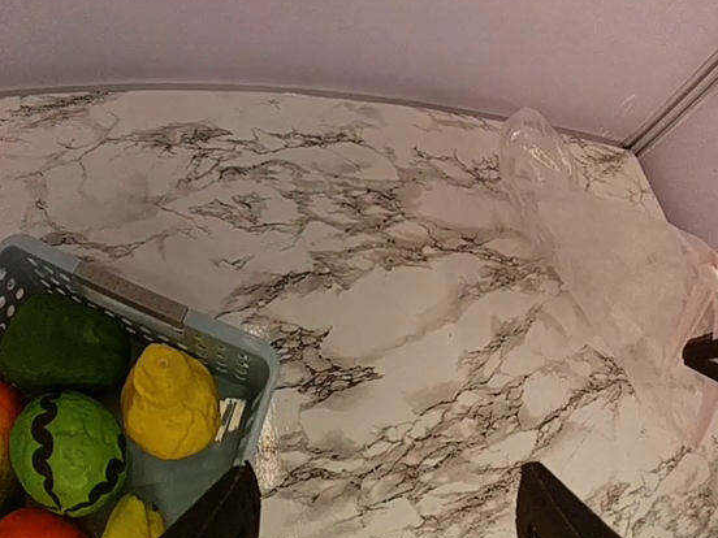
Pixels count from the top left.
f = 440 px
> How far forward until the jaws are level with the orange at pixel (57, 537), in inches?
About 1.1in
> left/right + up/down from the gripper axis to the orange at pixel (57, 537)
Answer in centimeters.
Left: 19.3cm, down: 13.4cm
